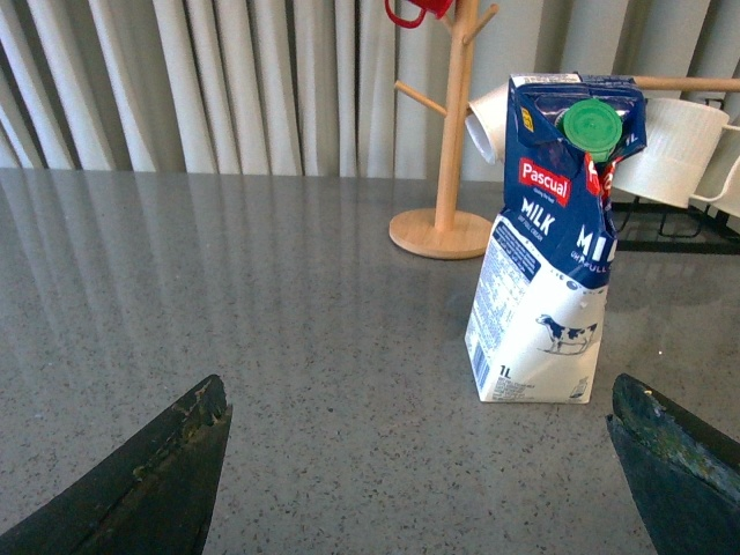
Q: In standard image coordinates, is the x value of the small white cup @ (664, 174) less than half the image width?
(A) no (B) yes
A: (A)
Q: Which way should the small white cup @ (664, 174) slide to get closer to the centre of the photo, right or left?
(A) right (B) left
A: (B)
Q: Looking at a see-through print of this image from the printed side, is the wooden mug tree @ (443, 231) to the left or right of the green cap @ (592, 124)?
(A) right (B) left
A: (B)
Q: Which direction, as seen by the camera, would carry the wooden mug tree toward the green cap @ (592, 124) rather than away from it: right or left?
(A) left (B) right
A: (B)
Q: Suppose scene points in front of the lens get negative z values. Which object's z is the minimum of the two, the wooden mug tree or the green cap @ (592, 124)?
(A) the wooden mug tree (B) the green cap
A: (A)
